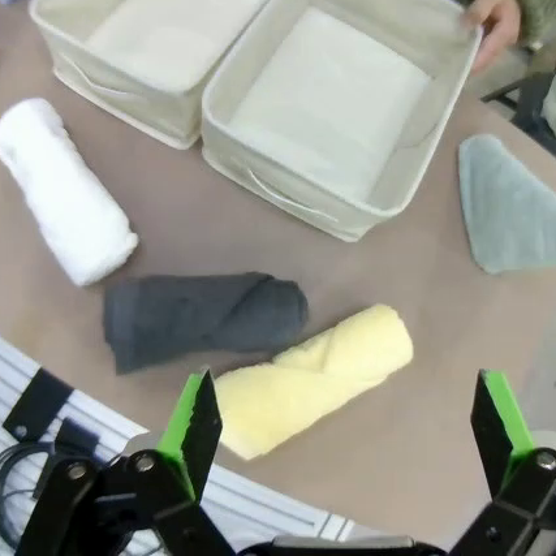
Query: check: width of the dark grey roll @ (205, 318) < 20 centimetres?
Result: Yes
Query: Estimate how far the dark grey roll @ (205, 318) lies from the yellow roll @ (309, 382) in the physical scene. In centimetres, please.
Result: About 12.0 centimetres
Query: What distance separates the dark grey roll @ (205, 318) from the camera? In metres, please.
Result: About 0.444 metres
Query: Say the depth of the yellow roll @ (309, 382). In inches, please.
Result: About 18.0 inches
